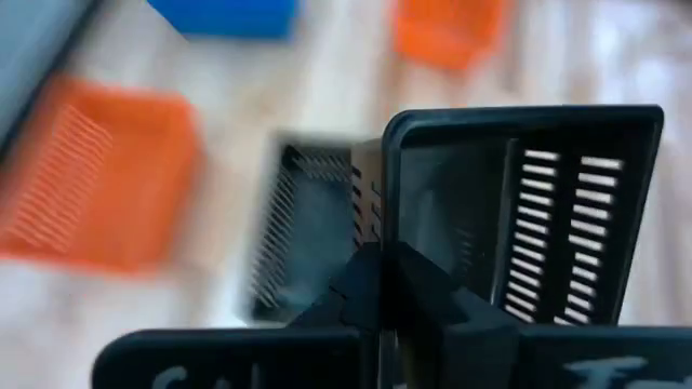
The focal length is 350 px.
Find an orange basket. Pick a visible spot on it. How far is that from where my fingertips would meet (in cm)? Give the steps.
Where the fingertips would meet: pixel (381, 259), depth ≈ 11.0 cm
Orange basket: pixel (104, 157), depth ≈ 33.6 cm
Forward = object depth − fingertip depth = 33.6 − 11.0 = 22.6 cm
Right of the fingertips ≈ -24.8 cm
Down from the fingertips ≈ -5.9 cm
Distance = √(forward² + right² + down²) = √(22.6² + (-24.8)² + (-5.9)²) = 34.1 cm
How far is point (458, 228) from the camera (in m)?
0.160
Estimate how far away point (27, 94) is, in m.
0.345
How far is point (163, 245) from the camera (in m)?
0.312
